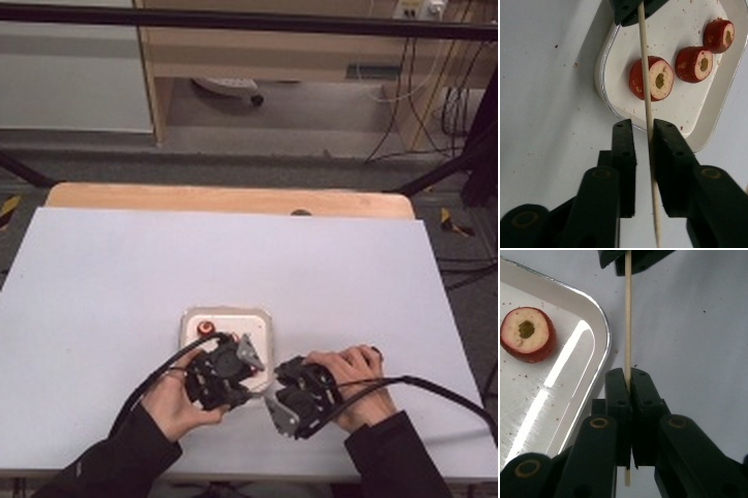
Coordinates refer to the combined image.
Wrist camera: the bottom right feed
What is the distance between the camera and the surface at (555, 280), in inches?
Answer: 5.0in.
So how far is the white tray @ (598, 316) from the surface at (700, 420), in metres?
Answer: 0.090m.
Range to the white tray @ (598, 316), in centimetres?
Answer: 13.0cm.
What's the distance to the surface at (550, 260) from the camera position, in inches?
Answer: 5.9in.
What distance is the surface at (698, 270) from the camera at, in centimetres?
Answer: 16.2cm.
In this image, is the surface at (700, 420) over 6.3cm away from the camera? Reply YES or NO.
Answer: YES.
